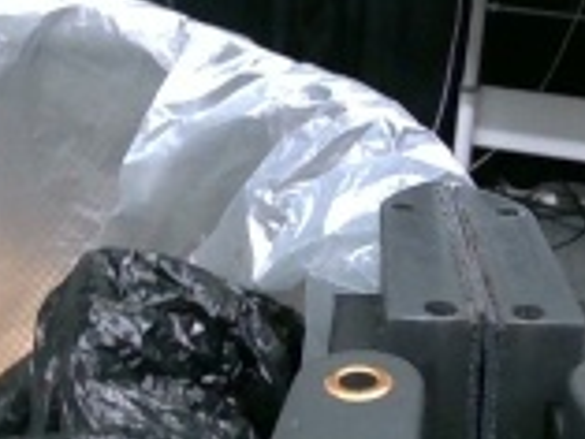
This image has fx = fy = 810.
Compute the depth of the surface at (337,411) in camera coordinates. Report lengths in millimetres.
About 67 mm from the camera.
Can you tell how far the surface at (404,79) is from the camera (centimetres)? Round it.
211 cm.
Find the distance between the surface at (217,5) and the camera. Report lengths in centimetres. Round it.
192 cm or so.
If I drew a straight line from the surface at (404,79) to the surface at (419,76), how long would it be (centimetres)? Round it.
Straight line: 5 cm.
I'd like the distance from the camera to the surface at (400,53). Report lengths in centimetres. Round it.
Depth: 209 cm.
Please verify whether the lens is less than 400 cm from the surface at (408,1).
Yep
